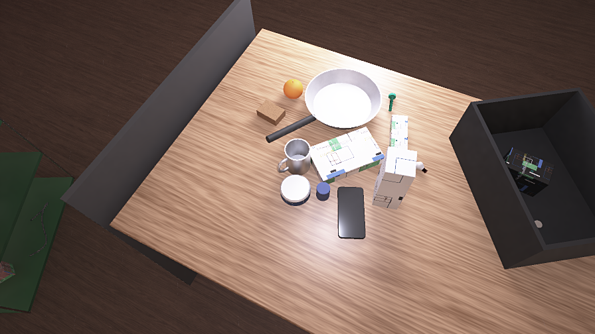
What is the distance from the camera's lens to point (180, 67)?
1074 millimetres

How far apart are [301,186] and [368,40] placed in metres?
1.947

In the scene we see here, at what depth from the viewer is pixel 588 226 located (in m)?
0.938

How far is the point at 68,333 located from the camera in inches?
66.37

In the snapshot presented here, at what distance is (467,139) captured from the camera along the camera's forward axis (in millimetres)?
978

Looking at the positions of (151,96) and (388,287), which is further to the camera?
(151,96)

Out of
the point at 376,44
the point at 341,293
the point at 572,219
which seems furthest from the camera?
the point at 376,44

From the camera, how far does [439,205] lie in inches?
38.61

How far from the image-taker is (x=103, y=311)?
5.669 ft

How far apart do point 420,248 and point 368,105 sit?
0.479m

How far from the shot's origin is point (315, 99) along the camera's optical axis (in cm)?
116.7

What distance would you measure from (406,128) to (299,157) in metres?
0.332

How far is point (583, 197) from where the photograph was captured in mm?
977

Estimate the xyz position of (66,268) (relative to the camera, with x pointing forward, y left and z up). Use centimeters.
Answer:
(183.6, 118.9, -52.0)

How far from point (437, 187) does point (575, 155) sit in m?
0.381

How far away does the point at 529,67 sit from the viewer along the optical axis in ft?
7.934

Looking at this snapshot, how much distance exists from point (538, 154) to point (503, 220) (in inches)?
12.56

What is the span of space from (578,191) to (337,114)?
0.705m

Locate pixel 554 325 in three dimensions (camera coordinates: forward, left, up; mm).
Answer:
(828, -596, -368)

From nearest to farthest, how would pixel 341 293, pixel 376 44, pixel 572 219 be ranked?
pixel 341 293
pixel 572 219
pixel 376 44

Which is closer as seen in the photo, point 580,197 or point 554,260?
point 554,260

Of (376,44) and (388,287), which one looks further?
(376,44)

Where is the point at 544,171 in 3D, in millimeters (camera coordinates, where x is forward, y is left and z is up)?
(934, -647, -11)
